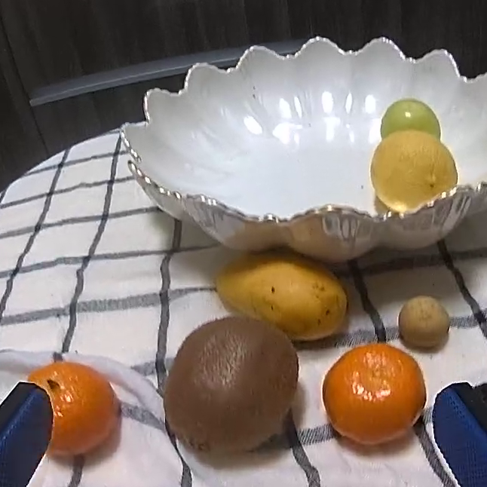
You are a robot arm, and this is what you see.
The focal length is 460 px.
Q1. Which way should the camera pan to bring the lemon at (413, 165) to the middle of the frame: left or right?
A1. right

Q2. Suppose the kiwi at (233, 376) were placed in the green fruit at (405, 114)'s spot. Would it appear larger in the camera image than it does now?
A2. no

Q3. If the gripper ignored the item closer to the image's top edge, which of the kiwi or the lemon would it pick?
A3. the kiwi

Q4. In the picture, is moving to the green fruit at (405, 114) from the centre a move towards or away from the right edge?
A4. towards

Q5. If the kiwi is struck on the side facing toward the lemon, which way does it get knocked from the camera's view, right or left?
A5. left

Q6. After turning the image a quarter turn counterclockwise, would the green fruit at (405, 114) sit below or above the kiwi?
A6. above

